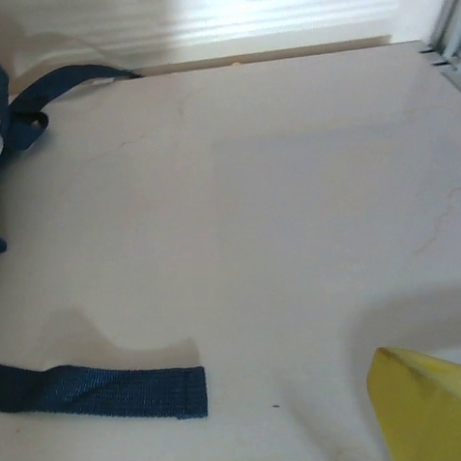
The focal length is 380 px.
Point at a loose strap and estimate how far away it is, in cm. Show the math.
Pixel: (104, 389)
Edge pixels: (98, 414), (99, 368)
Span in pixels = sqrt((99 - 98)^2 + (414 - 368)^2) = 46 px
True span: about 2.2 cm
Distance from the camera = focal length * true span / span in pixels = 380 * 2.2 / 46 = 18.2 cm
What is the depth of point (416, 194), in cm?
26.2
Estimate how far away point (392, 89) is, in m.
0.352
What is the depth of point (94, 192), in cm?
30.0
